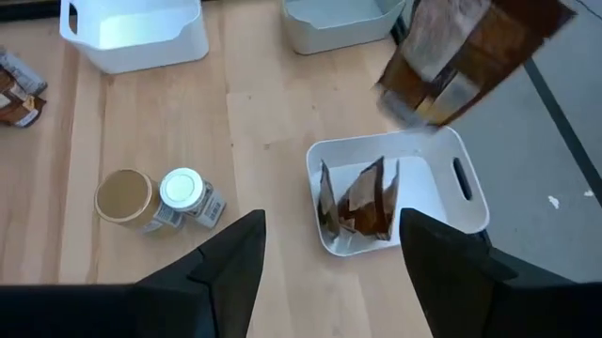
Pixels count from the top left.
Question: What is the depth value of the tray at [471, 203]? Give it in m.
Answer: 0.368

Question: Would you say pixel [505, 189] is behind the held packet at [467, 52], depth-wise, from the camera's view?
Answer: Yep

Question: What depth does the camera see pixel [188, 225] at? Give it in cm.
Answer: 41.0

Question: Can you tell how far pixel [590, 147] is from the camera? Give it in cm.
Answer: 141.6

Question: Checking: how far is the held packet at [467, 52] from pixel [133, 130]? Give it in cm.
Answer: 45.1

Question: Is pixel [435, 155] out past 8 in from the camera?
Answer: Yep

